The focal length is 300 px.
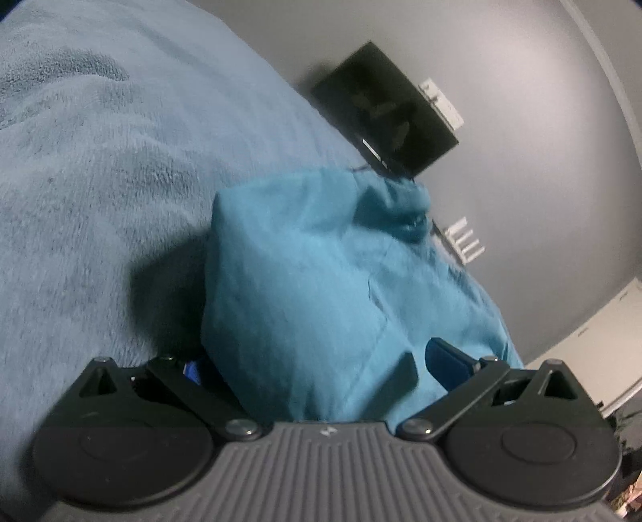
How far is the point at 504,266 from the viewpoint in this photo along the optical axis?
1904 millimetres

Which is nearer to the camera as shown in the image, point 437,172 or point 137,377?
point 137,377

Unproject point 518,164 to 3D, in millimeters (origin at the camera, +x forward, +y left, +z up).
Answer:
(1588, -1281, 735)

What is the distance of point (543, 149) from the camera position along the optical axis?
1504 mm

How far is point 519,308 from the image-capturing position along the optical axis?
2045 millimetres

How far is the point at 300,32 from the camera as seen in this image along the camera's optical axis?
1.41 metres

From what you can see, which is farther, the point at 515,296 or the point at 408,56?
the point at 515,296

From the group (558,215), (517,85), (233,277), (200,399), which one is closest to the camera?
(200,399)

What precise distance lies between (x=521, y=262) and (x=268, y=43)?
2.29 metres

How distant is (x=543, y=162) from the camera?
1.54 m

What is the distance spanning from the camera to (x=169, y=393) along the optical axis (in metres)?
0.08

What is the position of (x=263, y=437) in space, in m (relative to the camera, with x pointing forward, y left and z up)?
(0.061, 0.014, -0.037)

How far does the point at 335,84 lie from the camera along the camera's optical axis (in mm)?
1417

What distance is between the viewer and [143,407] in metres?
0.06

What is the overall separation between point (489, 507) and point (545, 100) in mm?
2309

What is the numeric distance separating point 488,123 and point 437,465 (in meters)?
2.04

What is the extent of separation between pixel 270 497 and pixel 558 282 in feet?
8.74

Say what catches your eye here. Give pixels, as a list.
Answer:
- crumpled teal cotton garment [321, 281]
- blue fleece blanket [88, 169]
